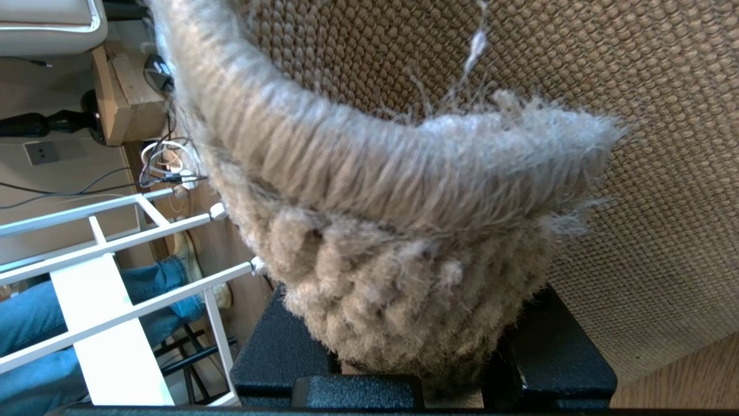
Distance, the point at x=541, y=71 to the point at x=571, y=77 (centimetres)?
0.9 cm
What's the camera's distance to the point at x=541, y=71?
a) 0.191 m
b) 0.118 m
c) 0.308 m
b
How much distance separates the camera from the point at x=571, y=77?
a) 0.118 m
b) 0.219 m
a
